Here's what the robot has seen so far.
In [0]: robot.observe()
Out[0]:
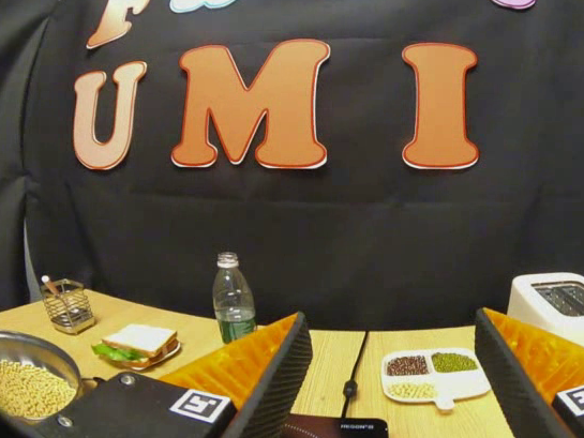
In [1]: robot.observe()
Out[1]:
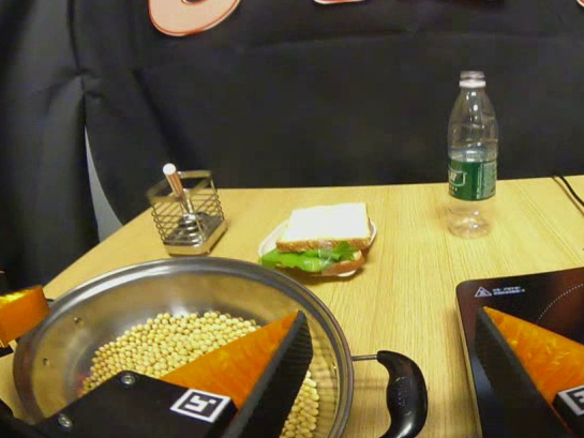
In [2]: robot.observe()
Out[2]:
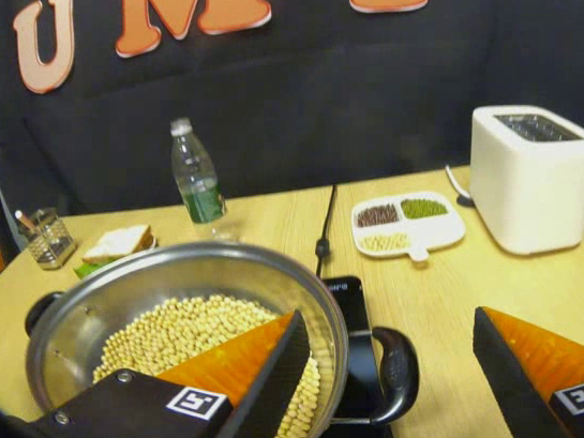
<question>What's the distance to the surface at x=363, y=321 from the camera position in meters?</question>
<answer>I'd say 0.299m.</answer>
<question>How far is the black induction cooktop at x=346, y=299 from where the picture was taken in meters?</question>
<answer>0.323m or so.</answer>
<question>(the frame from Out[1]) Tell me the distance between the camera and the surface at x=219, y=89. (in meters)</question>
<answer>I'd say 0.678m.</answer>
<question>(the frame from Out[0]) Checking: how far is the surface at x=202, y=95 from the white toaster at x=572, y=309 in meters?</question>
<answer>Close to 0.800m.</answer>
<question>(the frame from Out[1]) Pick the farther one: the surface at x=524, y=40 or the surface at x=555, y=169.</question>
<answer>The farther one is the surface at x=555, y=169.</answer>
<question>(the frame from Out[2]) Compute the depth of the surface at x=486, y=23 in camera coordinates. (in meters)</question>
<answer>The depth is 0.504m.</answer>
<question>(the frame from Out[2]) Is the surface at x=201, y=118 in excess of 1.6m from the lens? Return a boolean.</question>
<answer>False</answer>
